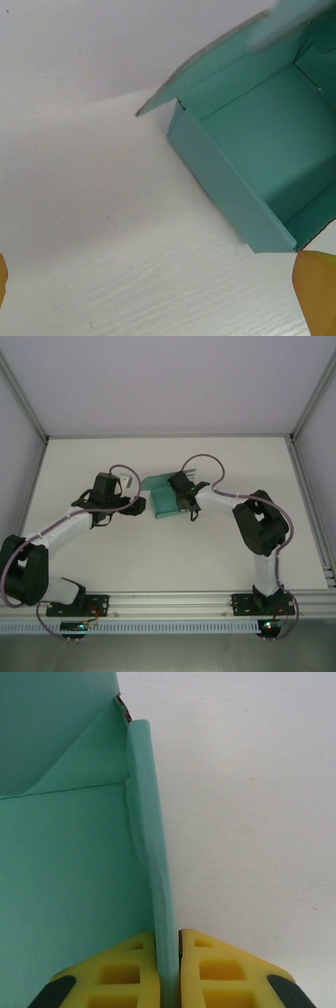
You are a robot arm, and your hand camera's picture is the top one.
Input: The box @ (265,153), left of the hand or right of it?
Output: Hmm, right.
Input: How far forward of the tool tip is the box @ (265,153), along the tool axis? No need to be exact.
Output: 13cm.
